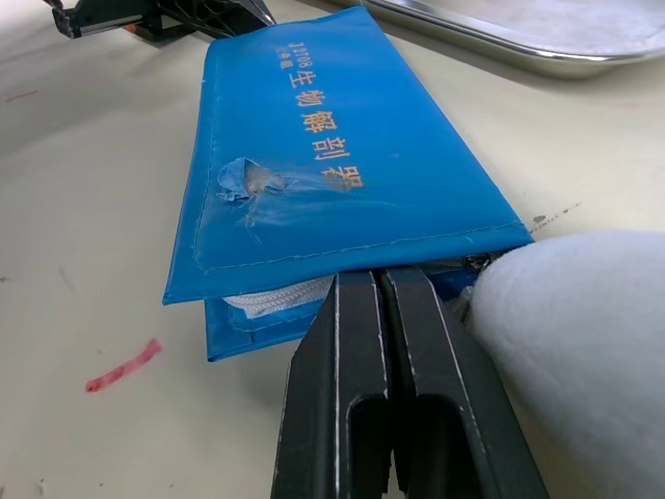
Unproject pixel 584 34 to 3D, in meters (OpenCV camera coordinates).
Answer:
(0.127, -0.106, 0.202)

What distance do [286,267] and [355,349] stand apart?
0.04 meters

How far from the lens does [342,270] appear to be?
0.09 metres

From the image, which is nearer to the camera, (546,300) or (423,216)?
(546,300)

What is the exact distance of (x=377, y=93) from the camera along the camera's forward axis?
14.7 cm

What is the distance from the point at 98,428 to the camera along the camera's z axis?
0.328 ft

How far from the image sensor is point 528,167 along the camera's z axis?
141 mm

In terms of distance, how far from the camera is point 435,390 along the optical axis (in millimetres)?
58

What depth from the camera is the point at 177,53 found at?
239 millimetres

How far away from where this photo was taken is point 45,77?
0.24 m

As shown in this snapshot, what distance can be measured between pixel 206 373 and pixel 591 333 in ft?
0.28

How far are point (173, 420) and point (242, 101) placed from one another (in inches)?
4.26

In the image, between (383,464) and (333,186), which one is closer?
(383,464)

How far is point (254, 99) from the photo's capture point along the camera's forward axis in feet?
0.49

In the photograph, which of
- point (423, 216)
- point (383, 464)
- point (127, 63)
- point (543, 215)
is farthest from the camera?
point (127, 63)

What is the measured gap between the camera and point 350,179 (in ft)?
0.37

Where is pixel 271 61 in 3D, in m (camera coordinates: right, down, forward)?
(-0.025, -0.077, 0.169)

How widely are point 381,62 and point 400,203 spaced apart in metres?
0.09

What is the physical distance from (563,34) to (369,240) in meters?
0.19

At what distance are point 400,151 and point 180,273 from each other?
7.1 centimetres

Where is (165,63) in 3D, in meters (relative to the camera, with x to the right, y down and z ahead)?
(-0.096, -0.104, 0.231)

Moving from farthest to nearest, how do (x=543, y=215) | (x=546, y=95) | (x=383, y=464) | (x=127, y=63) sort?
(x=127, y=63) → (x=546, y=95) → (x=543, y=215) → (x=383, y=464)

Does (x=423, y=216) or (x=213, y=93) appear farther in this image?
(x=213, y=93)
